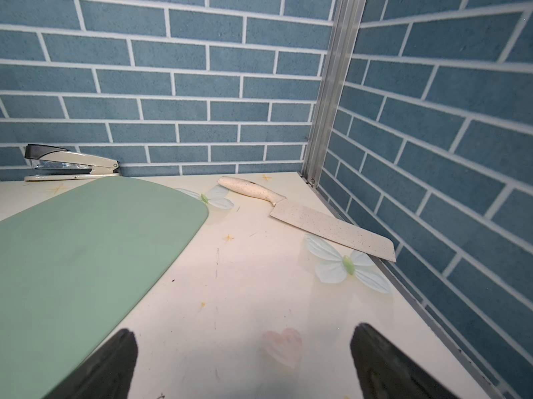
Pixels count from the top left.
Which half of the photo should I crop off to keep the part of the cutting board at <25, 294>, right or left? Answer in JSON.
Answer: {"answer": "right"}
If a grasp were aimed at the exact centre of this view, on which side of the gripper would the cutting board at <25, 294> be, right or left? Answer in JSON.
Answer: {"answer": "left"}
